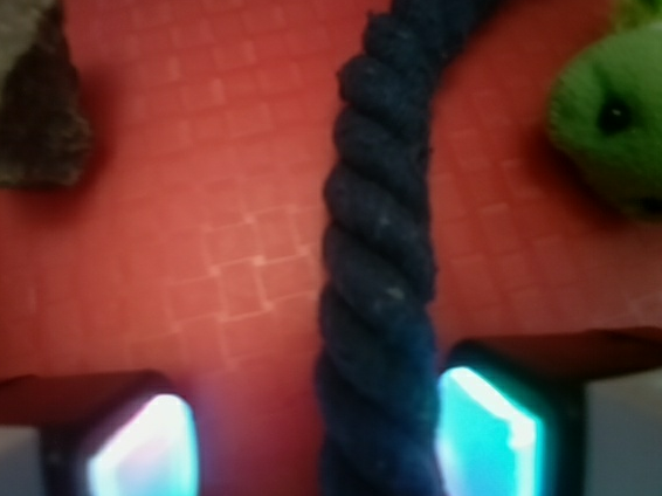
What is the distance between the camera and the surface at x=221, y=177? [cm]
8.0cm.
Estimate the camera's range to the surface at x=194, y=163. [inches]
3.2in.
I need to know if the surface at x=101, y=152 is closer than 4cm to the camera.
No.
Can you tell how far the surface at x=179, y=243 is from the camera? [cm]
7.7cm.
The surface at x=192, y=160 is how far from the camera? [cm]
8.0cm.
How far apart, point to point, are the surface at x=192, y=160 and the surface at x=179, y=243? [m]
0.018m.
